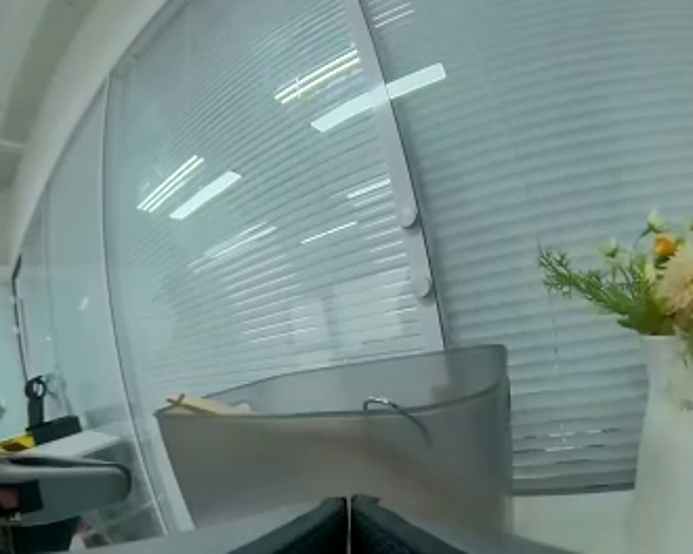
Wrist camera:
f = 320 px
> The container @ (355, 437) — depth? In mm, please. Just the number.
173
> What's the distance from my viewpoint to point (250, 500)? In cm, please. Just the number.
21.8
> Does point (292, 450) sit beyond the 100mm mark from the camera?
Yes.
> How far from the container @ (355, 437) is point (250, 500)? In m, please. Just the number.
0.133
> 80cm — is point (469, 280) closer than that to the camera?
Yes.
